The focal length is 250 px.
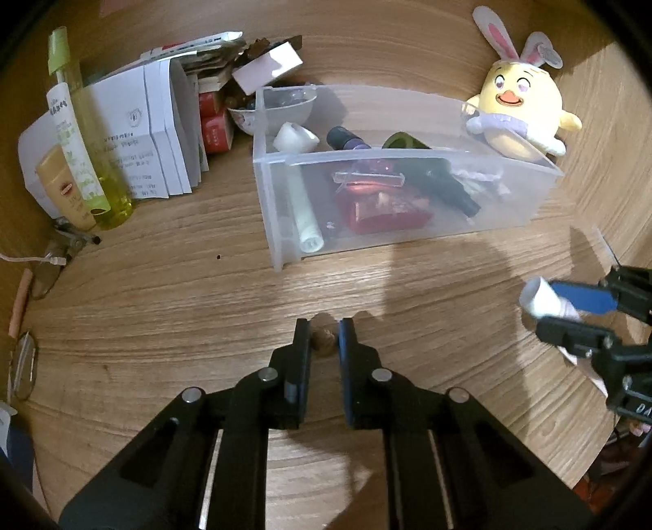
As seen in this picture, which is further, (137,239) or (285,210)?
(137,239)

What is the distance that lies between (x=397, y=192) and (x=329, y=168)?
0.146 ft

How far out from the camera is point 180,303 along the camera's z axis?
0.139 m

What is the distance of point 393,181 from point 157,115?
18.5 cm

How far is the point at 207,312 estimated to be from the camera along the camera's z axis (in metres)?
0.137

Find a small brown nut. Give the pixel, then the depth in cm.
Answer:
(324,341), 12.7 cm

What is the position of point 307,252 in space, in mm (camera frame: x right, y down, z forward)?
(-11, -7, 157)

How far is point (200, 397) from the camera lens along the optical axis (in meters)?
0.064

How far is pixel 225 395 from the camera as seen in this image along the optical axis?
0.072 metres

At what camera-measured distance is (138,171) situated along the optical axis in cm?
17.6

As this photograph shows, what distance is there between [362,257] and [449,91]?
37.7 cm

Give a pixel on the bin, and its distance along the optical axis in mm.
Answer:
[408,196], 135 mm

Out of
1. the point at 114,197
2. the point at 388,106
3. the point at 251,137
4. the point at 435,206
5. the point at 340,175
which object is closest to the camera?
the point at 340,175

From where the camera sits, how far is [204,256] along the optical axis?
0.534 feet

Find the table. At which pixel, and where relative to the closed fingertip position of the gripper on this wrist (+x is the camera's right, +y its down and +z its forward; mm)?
(171,294), offset (-101, -15, 12)

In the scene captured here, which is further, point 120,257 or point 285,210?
point 120,257

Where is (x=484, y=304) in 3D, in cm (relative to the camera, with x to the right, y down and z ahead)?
(10.7, 2.7, 14.3)

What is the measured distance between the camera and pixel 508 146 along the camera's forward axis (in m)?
0.197

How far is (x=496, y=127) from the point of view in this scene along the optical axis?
0.214m

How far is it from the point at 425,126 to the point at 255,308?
0.275m
